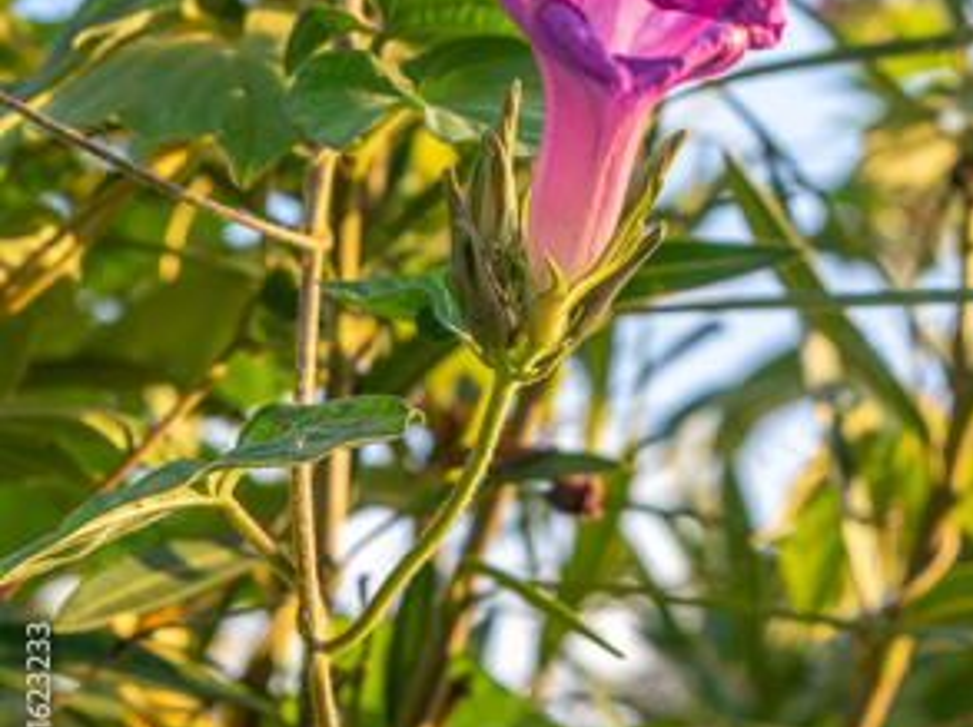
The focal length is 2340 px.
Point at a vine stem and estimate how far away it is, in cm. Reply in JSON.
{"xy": [436, 519], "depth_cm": 33.7}
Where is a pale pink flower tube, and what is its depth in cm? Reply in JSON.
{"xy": [616, 54], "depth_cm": 34.1}
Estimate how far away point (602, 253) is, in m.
0.35
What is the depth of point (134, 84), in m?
0.41
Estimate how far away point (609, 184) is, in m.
0.35
